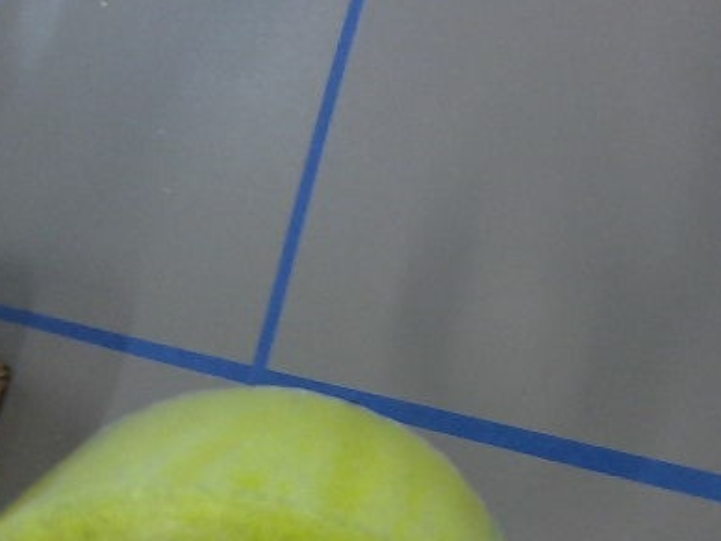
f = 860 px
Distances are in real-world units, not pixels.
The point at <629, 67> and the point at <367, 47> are 15.6 centimetres apart.
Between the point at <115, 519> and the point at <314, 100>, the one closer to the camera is the point at <115, 519>.
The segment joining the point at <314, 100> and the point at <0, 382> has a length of 27.6 centimetres.
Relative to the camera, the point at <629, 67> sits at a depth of 38.1 centimetres.
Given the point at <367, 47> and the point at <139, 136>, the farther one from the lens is the point at <139, 136>.
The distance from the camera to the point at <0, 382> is 56.7 centimetres.
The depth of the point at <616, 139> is 37.3 centimetres.
